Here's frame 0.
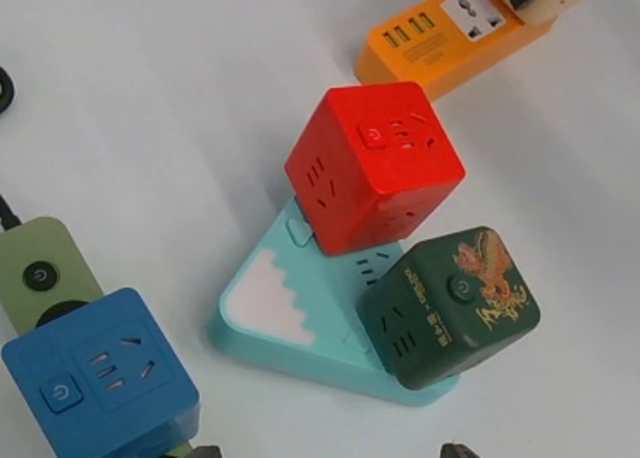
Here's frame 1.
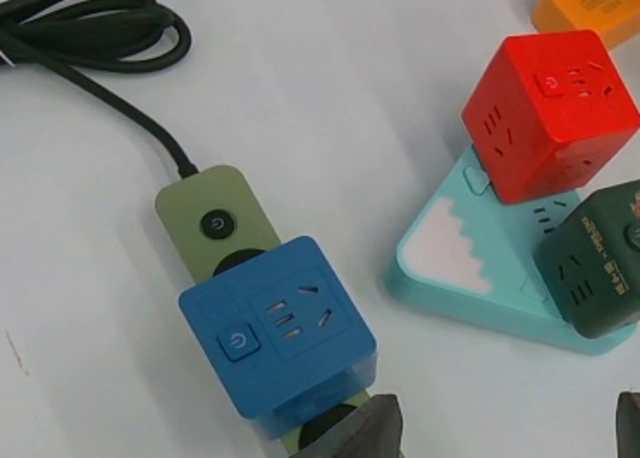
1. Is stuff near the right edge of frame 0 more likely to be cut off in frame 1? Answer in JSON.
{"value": "yes"}
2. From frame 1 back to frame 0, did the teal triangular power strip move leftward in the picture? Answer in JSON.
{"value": "yes"}
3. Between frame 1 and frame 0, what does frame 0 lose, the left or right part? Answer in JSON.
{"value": "left"}
